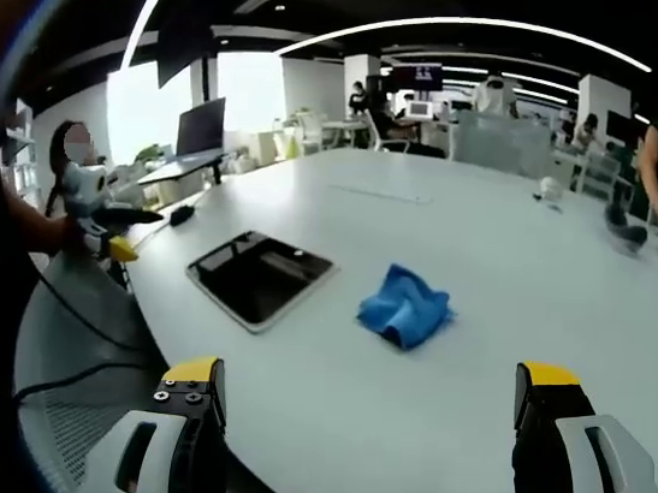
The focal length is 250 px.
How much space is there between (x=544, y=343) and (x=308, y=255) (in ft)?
1.185

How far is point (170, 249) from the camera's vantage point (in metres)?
0.488

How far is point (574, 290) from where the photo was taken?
25.4 centimetres

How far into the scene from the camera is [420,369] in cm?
21.5

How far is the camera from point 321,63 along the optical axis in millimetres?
5331

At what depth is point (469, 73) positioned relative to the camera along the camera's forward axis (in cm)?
402.9

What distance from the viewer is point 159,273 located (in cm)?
40.8

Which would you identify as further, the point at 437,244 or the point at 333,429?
the point at 437,244

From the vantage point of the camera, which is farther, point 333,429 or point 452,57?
point 452,57

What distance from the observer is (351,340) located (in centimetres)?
25.8

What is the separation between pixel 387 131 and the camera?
232.2 centimetres

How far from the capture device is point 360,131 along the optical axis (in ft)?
13.268

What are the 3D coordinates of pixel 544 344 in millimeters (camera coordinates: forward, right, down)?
(198, 244, 115)

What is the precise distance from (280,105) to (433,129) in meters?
3.869

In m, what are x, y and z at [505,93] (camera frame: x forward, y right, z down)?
(1.657, 1.627, -1.500)

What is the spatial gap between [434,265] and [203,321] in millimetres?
340

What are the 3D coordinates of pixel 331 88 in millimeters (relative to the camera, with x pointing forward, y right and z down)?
(5771, -49, -4158)

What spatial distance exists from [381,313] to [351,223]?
0.262m

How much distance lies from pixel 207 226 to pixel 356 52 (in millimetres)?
6766

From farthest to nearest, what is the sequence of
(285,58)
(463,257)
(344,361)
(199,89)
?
(285,58)
(199,89)
(463,257)
(344,361)

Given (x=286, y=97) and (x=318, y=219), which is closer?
(x=318, y=219)

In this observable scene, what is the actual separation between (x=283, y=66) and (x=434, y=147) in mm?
4503

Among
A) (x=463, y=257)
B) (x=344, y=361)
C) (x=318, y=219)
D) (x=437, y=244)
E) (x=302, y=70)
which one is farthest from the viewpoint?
(x=302, y=70)
